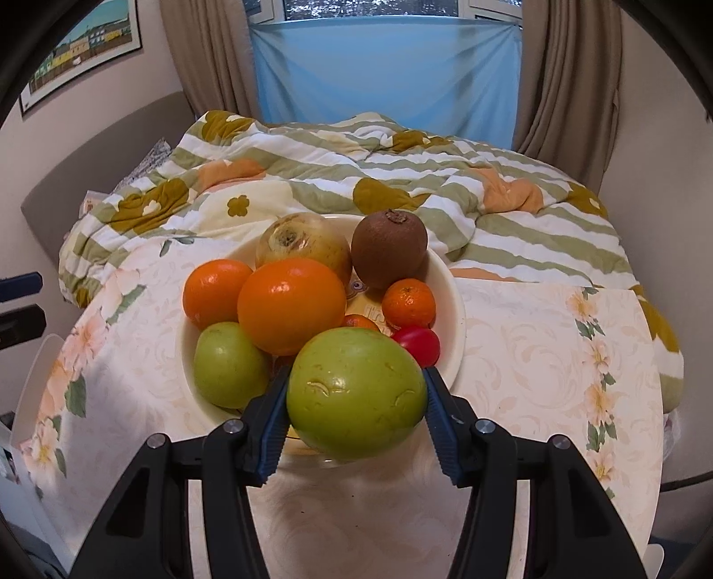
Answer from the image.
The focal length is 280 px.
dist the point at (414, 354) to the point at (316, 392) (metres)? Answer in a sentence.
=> Between the point at (414, 354) and the point at (316, 392), the distance is 0.083 m.
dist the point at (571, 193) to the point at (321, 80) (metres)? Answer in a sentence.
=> Between the point at (571, 193) and the point at (321, 80), the distance is 1.233 m.
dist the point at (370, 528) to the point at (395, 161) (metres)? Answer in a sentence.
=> Between the point at (370, 528) and the point at (395, 161), the distance is 0.911 m.
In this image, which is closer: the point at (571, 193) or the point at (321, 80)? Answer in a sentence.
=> Between the point at (321, 80) and the point at (571, 193), the nearer to the camera turns out to be the point at (571, 193).
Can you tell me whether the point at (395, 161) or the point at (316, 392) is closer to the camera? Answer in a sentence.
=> Out of the point at (395, 161) and the point at (316, 392), closest to the camera is the point at (316, 392).
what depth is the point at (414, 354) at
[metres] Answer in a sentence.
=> The point at (414, 354) lies at roughly 0.155 m from the camera.
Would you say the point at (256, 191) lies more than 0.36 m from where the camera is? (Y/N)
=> Y
